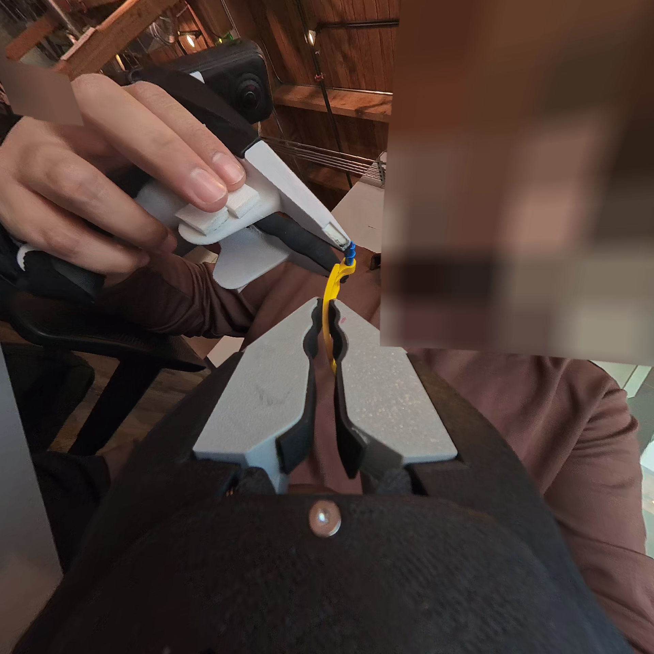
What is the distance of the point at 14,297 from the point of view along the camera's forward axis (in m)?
0.254

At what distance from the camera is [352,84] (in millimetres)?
3056

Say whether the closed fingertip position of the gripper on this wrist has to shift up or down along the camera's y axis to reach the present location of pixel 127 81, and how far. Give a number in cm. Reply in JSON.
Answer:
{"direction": "up", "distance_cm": 12.2}

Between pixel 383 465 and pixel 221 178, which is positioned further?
pixel 221 178

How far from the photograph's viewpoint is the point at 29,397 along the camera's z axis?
1.868ft

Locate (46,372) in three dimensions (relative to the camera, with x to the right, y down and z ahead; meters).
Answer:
(-0.601, 0.097, 0.587)

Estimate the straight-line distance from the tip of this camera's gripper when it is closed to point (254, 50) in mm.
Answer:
178

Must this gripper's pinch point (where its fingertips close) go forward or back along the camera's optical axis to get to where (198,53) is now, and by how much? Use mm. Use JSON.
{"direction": "forward", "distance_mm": 27}

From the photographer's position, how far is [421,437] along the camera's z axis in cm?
6.8

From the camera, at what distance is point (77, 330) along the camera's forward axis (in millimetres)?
263

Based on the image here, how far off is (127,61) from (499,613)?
6885mm

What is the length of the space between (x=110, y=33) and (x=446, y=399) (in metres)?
4.214

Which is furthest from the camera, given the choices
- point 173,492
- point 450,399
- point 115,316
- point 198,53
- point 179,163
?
point 115,316

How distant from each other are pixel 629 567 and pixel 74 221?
42.3cm

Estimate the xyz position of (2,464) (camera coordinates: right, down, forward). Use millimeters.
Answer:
(-136, 58, 115)

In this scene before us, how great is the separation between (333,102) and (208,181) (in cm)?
387.2

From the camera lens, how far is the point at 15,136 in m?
0.118

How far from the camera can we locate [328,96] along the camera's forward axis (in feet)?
10.531

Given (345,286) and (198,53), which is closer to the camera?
(198,53)

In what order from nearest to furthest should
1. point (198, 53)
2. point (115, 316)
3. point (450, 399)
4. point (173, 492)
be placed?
point (173, 492) < point (450, 399) < point (198, 53) < point (115, 316)

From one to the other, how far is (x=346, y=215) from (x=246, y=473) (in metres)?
3.449

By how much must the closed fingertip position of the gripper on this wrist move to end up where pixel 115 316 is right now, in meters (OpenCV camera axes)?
(-0.252, 0.002, 0.176)

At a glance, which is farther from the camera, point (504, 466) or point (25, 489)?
point (25, 489)

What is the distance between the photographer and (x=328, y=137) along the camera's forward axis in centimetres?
372.8

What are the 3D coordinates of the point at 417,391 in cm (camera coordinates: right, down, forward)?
(2.7, 1.9, 8.0)

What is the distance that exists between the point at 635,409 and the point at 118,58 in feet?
25.099

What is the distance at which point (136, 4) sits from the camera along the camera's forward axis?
8.327ft
